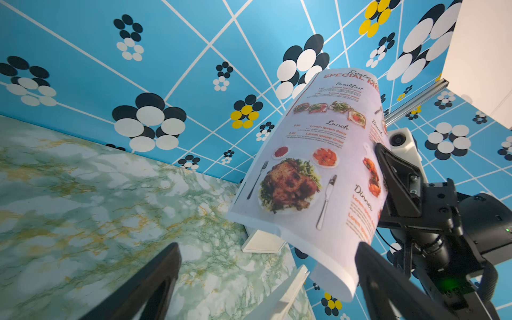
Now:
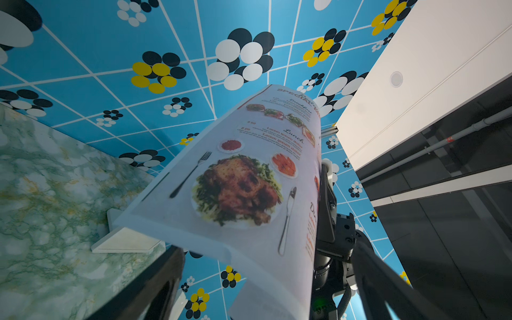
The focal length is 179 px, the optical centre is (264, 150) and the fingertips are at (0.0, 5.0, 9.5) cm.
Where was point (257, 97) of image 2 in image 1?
[303, 95]
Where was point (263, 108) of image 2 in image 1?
[308, 106]
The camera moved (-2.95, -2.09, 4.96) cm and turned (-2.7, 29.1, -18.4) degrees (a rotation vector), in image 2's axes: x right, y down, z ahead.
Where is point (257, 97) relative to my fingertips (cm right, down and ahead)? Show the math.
Same point in image 1: (303, 95)
Lens distortion: small, but non-square pixels can throw off triangulation
Estimated depth ≈ 20.6 cm
Right of the camera ≈ -0.8 cm
Down from the camera ≈ -5.7 cm
Offset = (right, down, depth) - fingertips = (-0.8, -5.7, 20.6) - (0.0, 5.0, 9.5) = (-0.8, -10.7, 11.1) cm
Would the fingertips close on that exact spot? no
